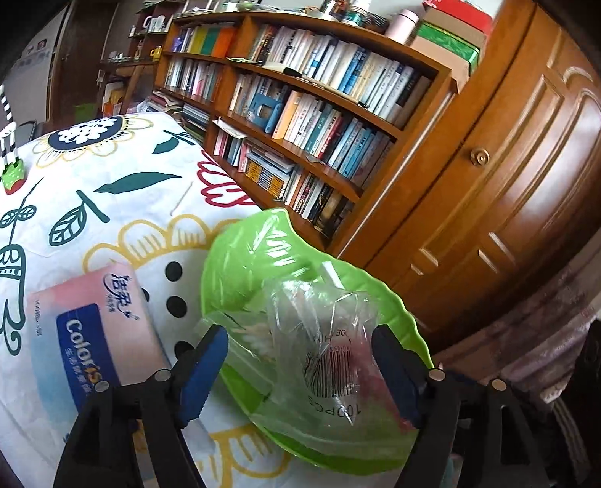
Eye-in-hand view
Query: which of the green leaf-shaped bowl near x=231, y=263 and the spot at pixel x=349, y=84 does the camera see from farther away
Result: The spot at pixel x=349, y=84
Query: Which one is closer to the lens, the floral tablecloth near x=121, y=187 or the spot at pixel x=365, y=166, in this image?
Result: The floral tablecloth near x=121, y=187
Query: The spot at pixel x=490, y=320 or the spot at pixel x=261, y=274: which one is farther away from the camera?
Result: The spot at pixel x=490, y=320
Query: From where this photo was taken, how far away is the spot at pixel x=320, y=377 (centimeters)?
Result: 10.7 cm
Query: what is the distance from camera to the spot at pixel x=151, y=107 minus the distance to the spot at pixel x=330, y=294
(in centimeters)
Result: 101.6 cm
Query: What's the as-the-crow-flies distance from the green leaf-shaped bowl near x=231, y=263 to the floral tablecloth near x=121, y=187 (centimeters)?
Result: 18.4 cm
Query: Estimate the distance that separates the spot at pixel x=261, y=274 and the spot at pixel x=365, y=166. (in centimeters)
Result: 67.2 cm
